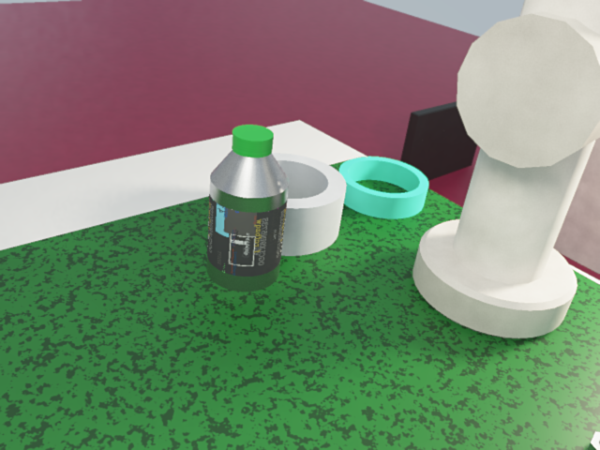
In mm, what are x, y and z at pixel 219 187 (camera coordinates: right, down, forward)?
(-58, -27, 429)

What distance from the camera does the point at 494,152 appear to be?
0.404 metres

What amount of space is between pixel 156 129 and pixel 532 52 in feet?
8.201

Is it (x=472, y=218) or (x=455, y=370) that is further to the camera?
(x=472, y=218)

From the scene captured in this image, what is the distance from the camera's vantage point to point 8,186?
1.860 feet

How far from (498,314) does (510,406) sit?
2.79 inches

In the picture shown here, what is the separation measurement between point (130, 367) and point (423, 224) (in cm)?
32.4

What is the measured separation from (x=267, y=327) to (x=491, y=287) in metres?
0.172

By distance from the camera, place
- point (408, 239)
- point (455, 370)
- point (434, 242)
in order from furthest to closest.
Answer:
point (408, 239)
point (434, 242)
point (455, 370)

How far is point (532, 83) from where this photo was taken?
37.2cm

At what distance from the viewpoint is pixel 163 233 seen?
525 mm

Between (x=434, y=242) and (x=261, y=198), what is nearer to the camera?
(x=261, y=198)

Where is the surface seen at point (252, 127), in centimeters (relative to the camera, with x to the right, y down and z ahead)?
(-3.5, -7.3, 43.9)

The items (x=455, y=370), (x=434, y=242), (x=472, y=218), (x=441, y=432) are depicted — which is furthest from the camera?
(x=434, y=242)

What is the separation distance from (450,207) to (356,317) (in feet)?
0.741

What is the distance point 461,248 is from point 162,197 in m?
0.289

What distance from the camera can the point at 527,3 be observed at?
384mm

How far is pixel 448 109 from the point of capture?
7.876ft

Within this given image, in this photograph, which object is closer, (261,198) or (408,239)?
(261,198)

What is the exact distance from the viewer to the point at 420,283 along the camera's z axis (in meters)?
0.484

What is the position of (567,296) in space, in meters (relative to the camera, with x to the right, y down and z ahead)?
(0.205, 0.055, 0.453)

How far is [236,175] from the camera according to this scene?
425mm

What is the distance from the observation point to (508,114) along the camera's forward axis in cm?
38.8
